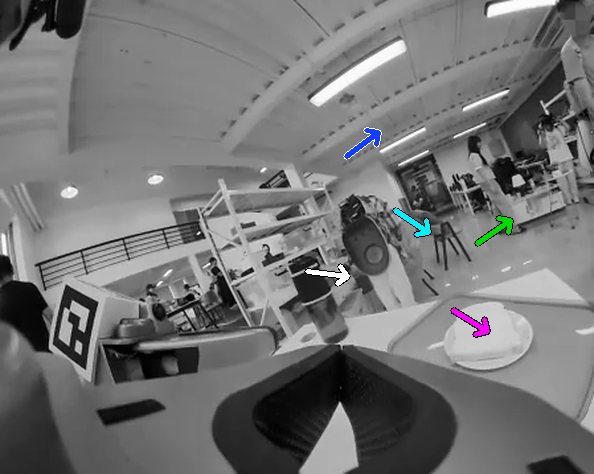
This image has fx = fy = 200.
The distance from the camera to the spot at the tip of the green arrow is 1.87m.
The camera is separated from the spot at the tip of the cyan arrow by 2.29m.
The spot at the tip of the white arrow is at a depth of 3.77m.
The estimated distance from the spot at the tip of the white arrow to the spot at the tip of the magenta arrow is 3.68m.
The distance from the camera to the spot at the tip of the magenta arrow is 0.20m.
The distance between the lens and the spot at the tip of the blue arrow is 4.30m.
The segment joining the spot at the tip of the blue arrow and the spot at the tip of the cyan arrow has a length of 3.22m.
